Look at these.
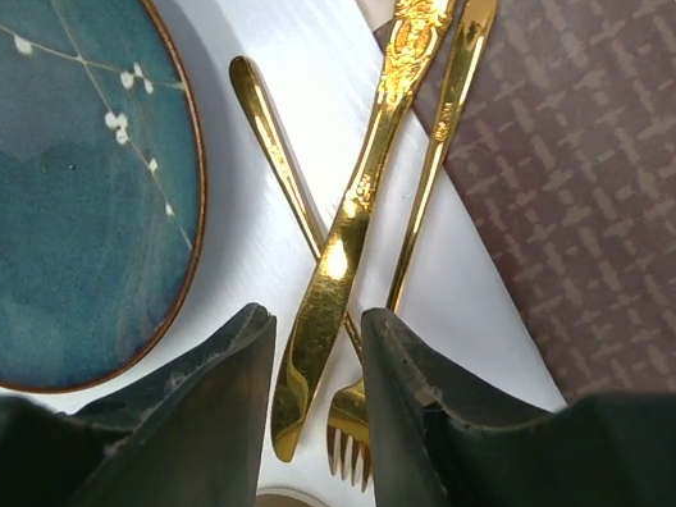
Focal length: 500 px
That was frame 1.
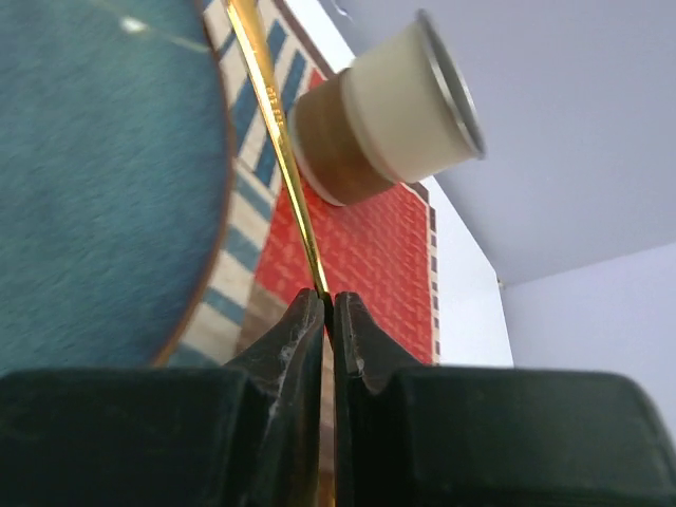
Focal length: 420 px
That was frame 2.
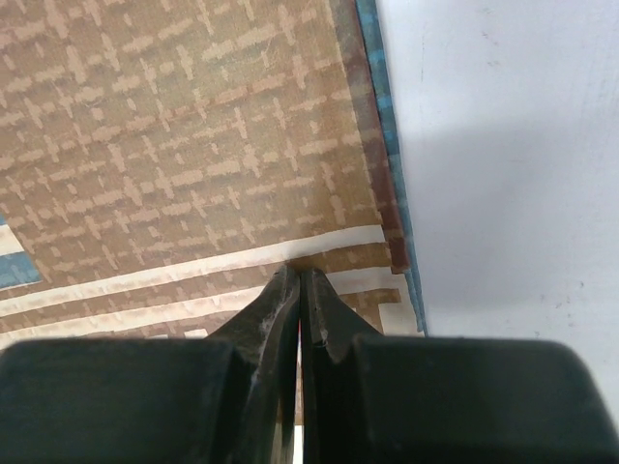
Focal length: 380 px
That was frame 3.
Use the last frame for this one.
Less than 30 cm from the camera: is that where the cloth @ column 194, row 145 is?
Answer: yes
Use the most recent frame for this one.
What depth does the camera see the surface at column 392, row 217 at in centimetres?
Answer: 12.9 cm
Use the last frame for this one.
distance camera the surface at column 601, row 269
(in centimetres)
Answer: 13.2 cm
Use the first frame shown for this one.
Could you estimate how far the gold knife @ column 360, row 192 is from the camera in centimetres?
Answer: 19.1 cm
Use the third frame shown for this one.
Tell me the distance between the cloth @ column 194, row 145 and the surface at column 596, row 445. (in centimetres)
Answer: 12.6 cm
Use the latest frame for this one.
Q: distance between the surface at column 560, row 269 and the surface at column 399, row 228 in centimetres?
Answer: 6.0 cm
